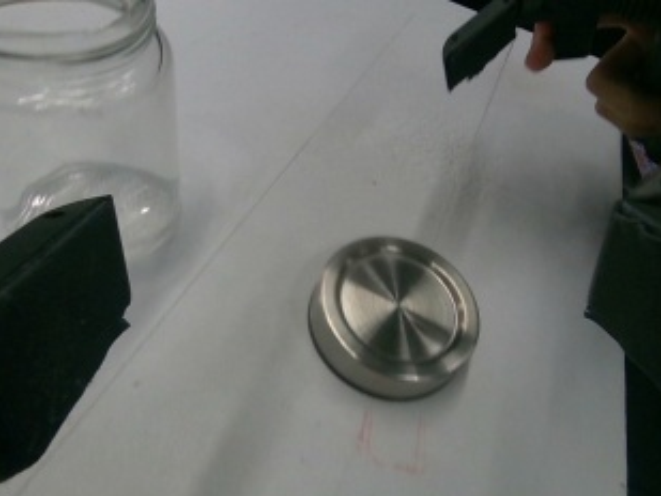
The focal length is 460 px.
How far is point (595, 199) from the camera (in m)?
0.31
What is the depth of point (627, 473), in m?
0.19
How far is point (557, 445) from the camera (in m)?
0.19
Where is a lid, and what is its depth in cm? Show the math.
Pixel: (394, 315)
Edges: (319, 282), (468, 356)
Apparent size = sqrt((468 - 319)^2 + (356 - 282)^2) = 166 px
Physical size: about 6.8 cm
Distance = focal length * physical size / apparent size = 460 * 6.8 / 166 = 18.8 cm
